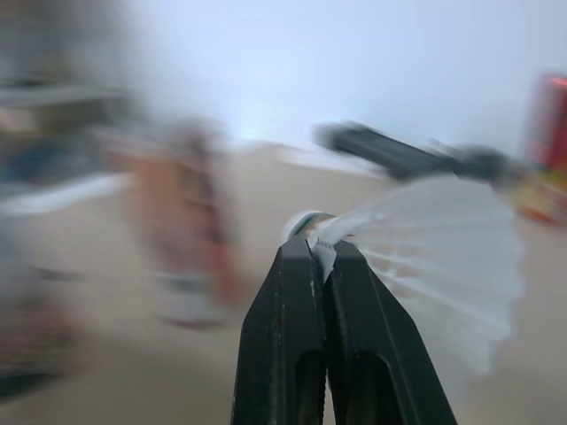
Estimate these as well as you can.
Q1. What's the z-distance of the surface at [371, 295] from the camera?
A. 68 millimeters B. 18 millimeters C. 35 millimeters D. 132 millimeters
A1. A.

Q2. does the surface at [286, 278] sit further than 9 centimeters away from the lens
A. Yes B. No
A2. B.

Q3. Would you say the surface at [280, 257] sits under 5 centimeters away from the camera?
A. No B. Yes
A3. A.

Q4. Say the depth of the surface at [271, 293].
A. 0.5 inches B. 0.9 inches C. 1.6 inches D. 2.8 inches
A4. D.

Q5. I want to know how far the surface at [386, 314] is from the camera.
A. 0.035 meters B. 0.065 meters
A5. B.

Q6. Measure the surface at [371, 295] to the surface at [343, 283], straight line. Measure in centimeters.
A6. 0.6 centimeters

